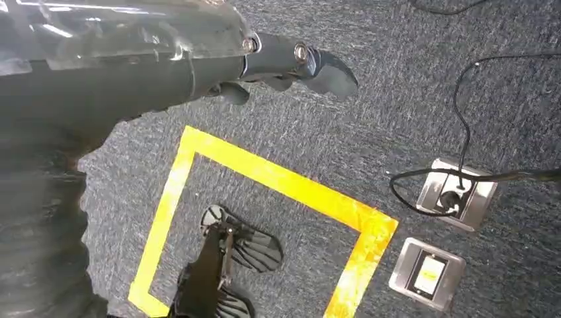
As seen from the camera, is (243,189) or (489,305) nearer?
(489,305)

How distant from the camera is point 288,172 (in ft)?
2.260

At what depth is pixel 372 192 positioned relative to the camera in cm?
61.8

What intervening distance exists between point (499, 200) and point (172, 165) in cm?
79.1

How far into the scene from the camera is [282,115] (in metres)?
0.697

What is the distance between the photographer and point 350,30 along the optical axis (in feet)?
2.097

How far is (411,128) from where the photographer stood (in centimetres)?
59.1

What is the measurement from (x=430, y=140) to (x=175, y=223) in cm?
69.7

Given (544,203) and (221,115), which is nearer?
(544,203)

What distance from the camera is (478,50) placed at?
0.546 m

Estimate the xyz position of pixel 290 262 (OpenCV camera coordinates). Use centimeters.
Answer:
(1.2, 24.7, 68.9)

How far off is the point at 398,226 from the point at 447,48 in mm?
379

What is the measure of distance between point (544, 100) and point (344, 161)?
0.380m

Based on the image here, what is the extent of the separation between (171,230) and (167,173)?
16.7 cm

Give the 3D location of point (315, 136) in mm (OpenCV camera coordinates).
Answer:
(70, -55, 666)

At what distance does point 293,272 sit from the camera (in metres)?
0.687

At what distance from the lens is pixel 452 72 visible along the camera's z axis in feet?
1.846

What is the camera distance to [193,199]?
795 millimetres

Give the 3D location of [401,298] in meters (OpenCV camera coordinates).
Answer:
(0.248, 0.293, 0.597)

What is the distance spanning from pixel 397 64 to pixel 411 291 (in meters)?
0.480

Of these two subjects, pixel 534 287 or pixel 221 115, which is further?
pixel 221 115
